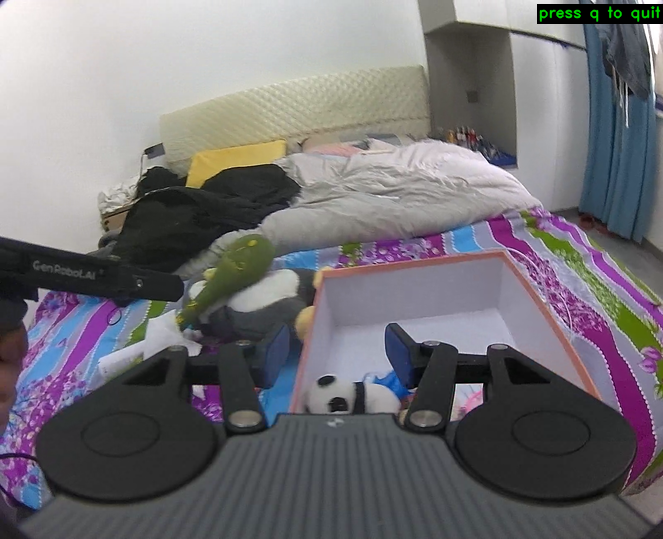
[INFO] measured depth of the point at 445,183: 96.8 cm
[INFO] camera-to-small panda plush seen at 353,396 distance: 30.9 cm
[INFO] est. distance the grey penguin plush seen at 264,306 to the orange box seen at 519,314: 39.9 cm
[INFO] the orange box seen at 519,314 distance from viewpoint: 40.2 cm
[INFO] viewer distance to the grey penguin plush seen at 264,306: 47.6 cm
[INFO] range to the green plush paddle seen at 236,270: 50.8 cm
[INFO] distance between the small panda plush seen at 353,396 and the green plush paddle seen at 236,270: 30.3 cm
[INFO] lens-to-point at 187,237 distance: 71.5 cm
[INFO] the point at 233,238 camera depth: 73.6 cm
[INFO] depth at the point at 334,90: 177.2 cm
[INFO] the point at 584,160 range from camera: 163.8 cm
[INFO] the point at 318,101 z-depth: 179.7 cm
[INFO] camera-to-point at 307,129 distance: 186.2 cm
